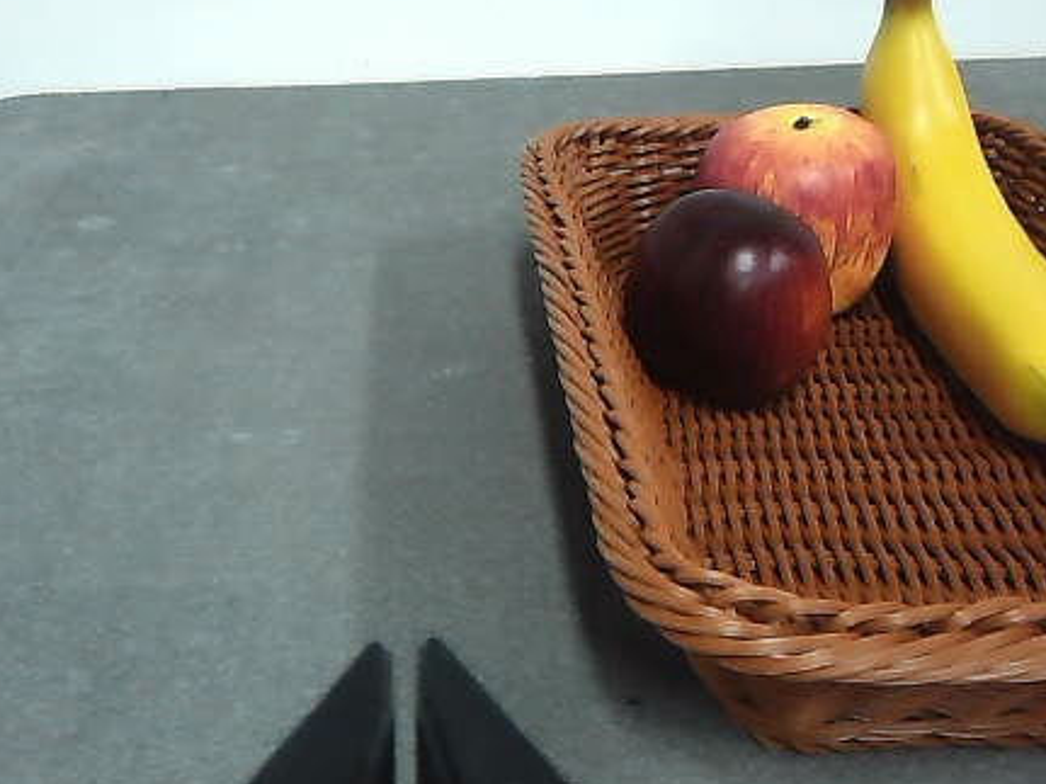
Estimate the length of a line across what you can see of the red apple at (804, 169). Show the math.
Real size: about 6.6 cm
Edge pixels: (748, 114), (886, 250)
Size in pixels = sqrt((886 - 748)^2 + (250 - 114)^2) = 194 px
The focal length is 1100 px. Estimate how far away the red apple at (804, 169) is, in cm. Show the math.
Depth = focal length * real size / size in pixels = 1100 * 6.6 / 194 = 37.4 cm
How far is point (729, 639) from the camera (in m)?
0.206
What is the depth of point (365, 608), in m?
0.297
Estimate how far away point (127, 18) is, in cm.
69.3
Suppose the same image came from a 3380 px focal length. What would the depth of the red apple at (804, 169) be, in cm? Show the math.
Depth = focal length * real size / size in pixels = 3380 * 6.6 / 194 = 115.0 cm
